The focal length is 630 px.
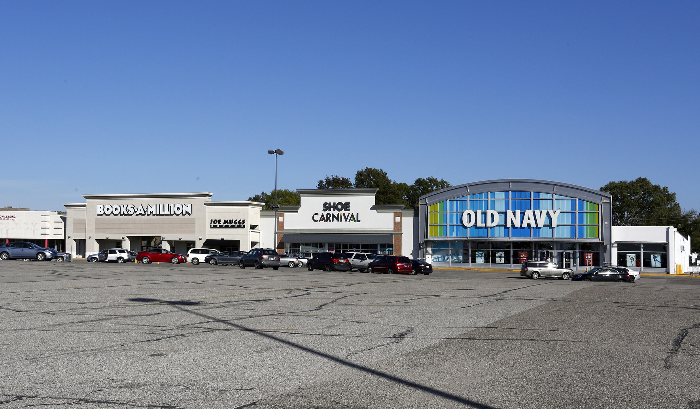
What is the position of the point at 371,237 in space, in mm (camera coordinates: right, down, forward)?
(2188, 3380, 63987)

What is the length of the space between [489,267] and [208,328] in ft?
165

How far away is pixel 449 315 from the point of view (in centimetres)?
1705

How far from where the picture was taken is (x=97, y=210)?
243 ft

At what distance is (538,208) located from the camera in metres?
59.4

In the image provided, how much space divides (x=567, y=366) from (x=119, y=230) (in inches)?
2753

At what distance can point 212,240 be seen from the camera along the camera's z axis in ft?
229

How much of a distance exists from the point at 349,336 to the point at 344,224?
174 feet

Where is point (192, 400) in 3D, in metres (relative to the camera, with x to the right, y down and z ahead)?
(-1.89, 2.35, 7.44)

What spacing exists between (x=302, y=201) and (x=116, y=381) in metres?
59.2

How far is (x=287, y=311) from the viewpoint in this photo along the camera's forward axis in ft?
55.7

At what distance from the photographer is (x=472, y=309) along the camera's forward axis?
1879 centimetres

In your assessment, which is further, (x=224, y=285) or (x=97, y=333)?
(x=224, y=285)

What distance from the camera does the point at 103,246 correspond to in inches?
2949

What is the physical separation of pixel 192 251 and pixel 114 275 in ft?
84.9

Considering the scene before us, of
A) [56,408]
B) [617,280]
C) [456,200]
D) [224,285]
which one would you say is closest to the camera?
[56,408]

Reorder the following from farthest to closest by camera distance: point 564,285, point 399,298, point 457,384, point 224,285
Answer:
point 564,285 → point 224,285 → point 399,298 → point 457,384

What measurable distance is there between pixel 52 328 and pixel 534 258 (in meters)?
52.6

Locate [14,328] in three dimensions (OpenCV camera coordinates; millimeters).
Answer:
(-7049, 2618, 12928)

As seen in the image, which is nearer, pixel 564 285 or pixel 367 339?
pixel 367 339

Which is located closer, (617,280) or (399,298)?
(399,298)

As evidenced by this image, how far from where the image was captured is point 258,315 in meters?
15.9

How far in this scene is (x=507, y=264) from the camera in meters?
60.8
